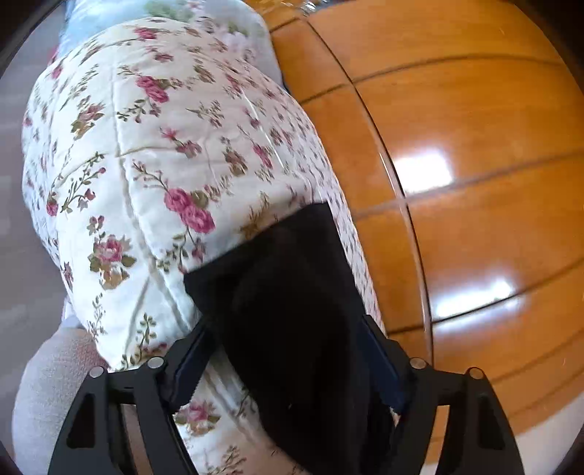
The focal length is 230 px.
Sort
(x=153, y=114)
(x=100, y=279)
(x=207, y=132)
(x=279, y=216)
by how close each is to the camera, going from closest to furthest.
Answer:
(x=100, y=279) < (x=153, y=114) < (x=207, y=132) < (x=279, y=216)

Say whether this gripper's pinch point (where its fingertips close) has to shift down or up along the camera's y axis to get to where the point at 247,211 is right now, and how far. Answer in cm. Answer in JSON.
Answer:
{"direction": "up", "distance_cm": 6.3}

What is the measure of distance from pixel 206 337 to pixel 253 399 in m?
0.059

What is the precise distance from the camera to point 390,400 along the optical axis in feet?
0.217

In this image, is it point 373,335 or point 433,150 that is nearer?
point 373,335

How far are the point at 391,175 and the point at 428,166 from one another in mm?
114

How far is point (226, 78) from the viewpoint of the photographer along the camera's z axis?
17.5cm

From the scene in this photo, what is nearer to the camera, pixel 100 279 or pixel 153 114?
pixel 100 279

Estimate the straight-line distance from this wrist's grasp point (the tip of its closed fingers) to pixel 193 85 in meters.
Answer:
0.185

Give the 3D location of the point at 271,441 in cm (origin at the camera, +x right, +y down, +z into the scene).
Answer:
(-1.0, 12.9, 11.4)

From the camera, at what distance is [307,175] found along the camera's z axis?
32.6 cm

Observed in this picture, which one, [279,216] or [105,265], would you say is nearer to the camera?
[105,265]

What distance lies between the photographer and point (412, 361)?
7.1 cm

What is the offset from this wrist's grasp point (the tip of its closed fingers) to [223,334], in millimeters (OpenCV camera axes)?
(-31, 5, -27)

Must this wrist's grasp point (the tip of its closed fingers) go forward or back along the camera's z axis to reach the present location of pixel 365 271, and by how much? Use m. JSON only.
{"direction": "forward", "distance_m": 0.414}

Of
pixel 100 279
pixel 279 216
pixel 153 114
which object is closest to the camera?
pixel 100 279

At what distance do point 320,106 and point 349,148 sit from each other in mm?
155

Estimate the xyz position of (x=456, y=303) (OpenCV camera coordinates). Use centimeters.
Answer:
(51.4, 15.1, 52.9)

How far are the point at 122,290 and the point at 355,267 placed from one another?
0.428 meters

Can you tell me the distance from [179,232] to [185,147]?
57mm

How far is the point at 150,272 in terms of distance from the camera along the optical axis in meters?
0.091

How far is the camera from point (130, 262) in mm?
86

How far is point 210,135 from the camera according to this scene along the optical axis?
5.53 inches

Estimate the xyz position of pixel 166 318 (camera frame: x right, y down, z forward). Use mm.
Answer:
(-57, 31, 93)

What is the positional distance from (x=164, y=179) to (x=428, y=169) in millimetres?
615

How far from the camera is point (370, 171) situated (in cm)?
54.9

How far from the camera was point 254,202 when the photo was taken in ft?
0.498
